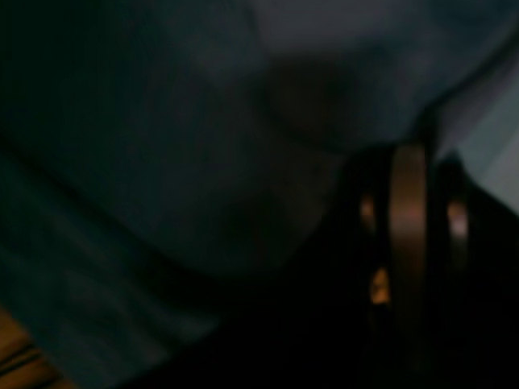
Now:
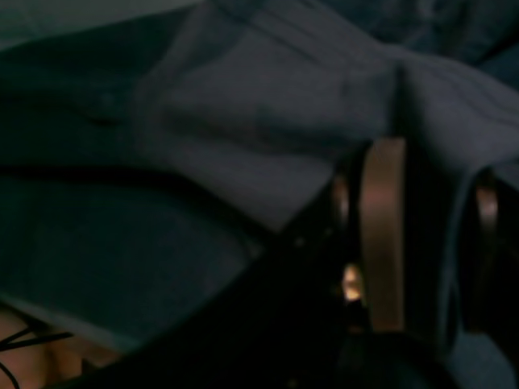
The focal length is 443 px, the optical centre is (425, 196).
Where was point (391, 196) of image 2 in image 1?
moved
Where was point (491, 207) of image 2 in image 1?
on the gripper
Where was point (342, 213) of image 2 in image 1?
on the gripper
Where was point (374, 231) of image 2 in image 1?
moved
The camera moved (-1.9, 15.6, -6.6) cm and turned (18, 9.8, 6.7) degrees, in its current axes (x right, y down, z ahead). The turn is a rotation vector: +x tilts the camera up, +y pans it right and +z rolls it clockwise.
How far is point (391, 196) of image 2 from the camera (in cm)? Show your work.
In image 1: it moved, so can't triangulate
Depth by eye ≈ 8.5 cm
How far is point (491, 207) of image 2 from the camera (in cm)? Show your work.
In image 1: it moves with the camera, so can't triangulate
Depth by eye ≈ 8.4 cm
